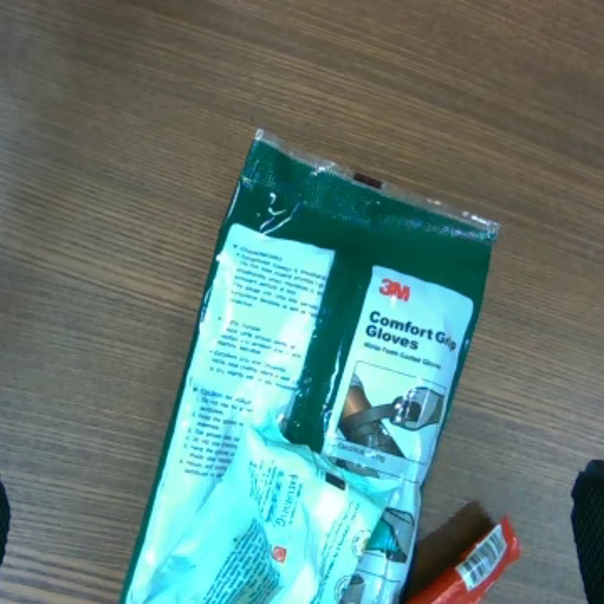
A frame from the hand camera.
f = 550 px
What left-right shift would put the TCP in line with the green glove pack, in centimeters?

2.2 cm right.

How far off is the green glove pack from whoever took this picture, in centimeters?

25.5 cm.

